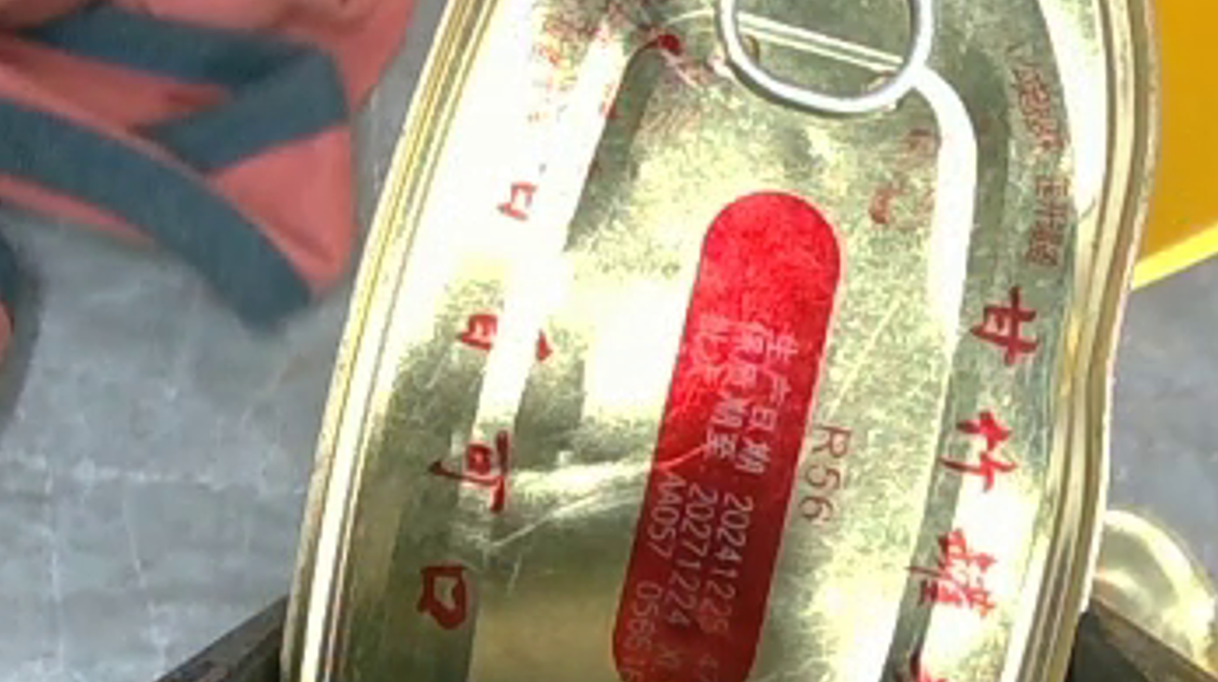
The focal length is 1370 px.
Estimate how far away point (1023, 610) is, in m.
0.126
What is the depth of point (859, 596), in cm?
12.7
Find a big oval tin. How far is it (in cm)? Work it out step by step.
Pixel: (712, 473)
Edge pixels: (339, 377), (1091, 559)
Span in pixels = sqrt((1091 - 339)^2 + (559 - 377)^2) = 774 px
Real span ≈ 7.1 cm
Depth = focal length * real span / span in pixels = 1370 * 7.1 / 774 = 12.6 cm
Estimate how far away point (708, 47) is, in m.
0.128
